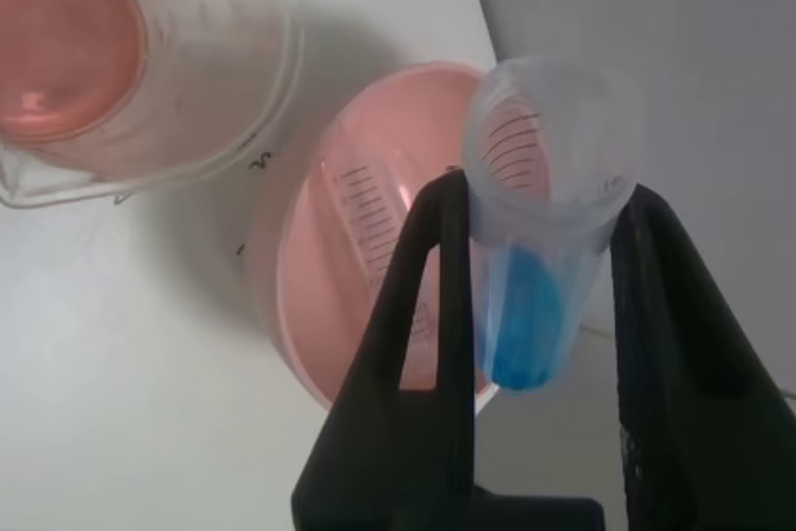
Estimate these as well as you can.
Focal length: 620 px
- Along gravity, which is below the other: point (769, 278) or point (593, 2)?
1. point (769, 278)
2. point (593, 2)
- 2. point (593, 2)
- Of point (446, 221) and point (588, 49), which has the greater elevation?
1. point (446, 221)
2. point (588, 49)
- 1. point (446, 221)
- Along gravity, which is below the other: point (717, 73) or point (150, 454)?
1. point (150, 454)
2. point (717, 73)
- 1. point (150, 454)
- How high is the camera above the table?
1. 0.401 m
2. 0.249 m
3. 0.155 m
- 2. 0.249 m
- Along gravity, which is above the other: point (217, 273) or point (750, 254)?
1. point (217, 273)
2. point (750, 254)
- 2. point (750, 254)
